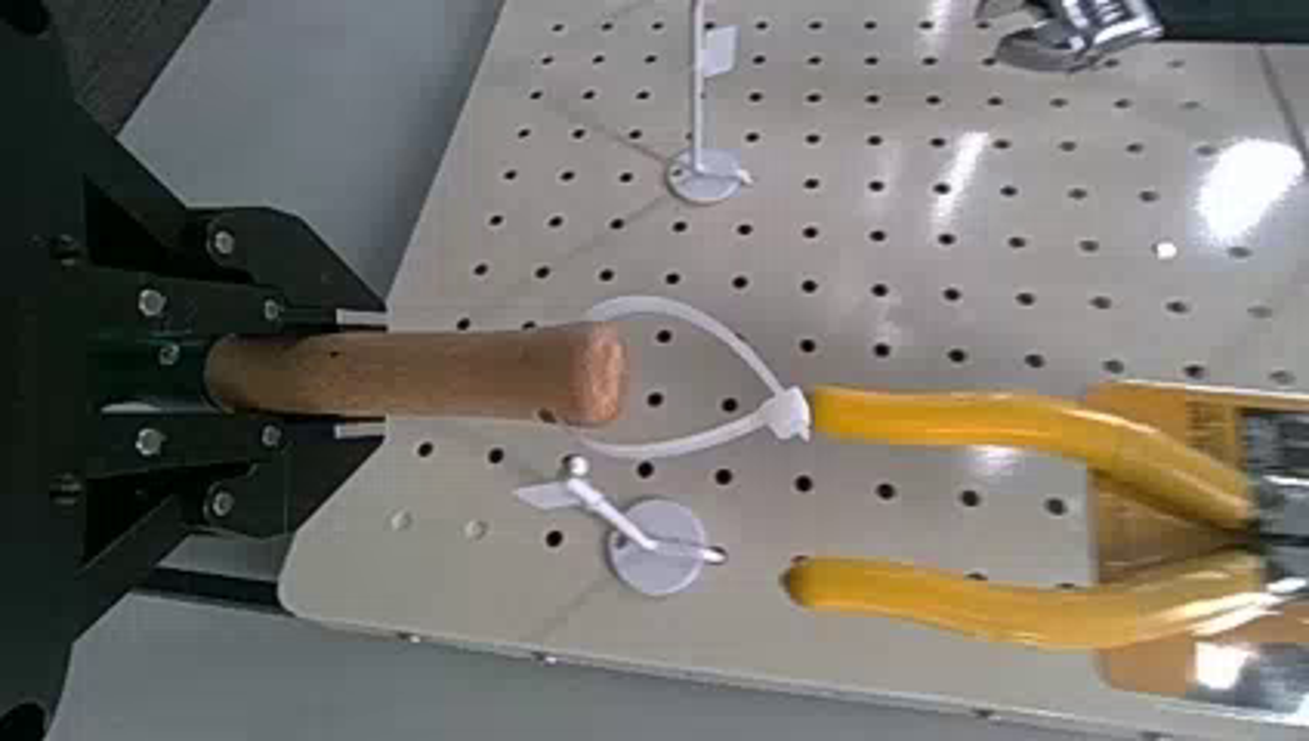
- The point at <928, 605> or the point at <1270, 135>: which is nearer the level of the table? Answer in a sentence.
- It's the point at <1270, 135>.
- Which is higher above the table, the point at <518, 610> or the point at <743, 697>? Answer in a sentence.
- It's the point at <518, 610>.
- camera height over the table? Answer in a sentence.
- It's 27 centimetres up.
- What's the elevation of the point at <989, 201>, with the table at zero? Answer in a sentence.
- Its height is 3 centimetres.
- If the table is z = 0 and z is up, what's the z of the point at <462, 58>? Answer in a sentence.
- Its height is 0 centimetres.
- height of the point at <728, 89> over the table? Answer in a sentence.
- Its height is 3 centimetres.
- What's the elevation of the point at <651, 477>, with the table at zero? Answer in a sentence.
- It's 3 centimetres up.
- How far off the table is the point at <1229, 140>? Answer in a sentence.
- It's 3 centimetres up.
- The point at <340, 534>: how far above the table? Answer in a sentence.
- It's 4 centimetres up.
